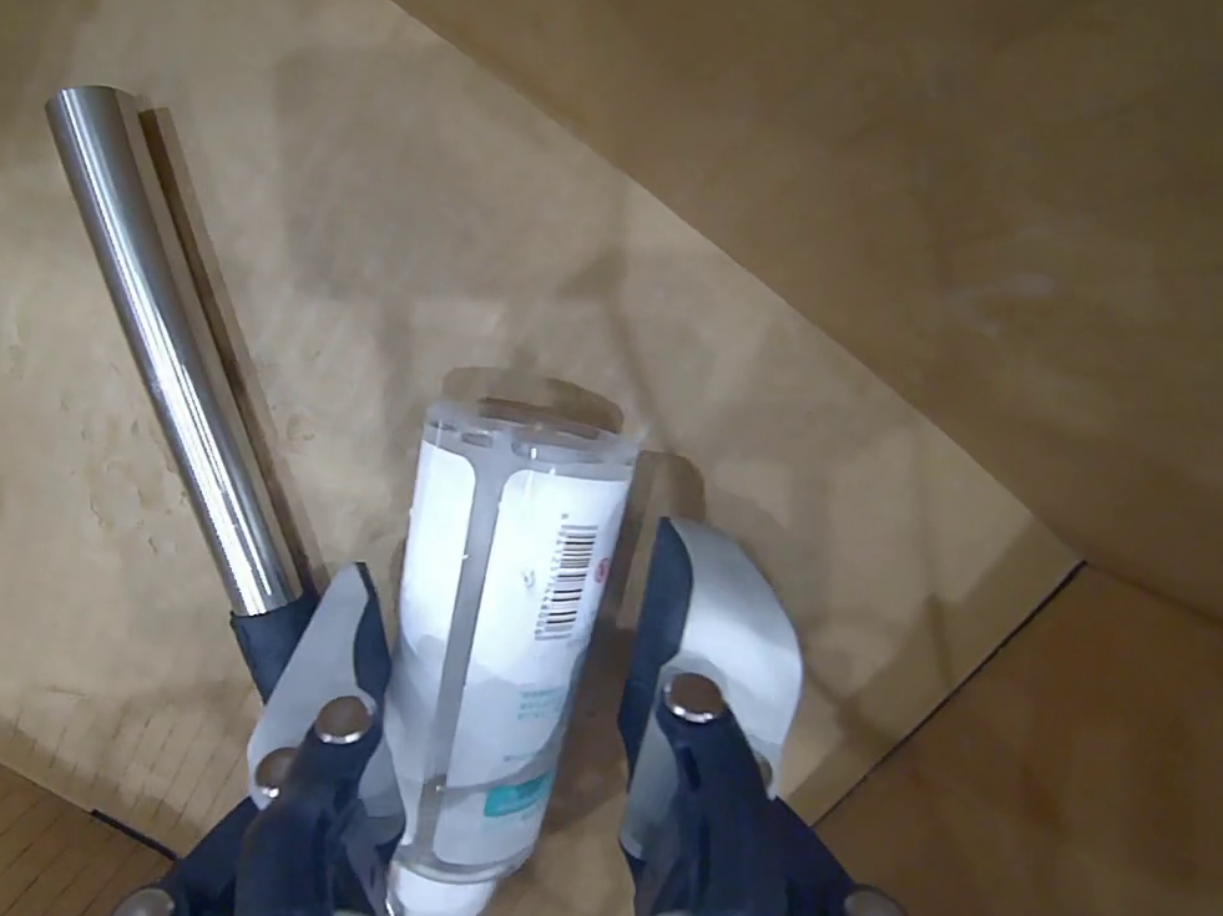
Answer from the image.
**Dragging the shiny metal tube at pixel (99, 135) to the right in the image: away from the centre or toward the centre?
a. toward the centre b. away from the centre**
a

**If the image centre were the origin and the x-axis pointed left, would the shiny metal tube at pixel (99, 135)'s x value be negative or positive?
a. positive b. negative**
a

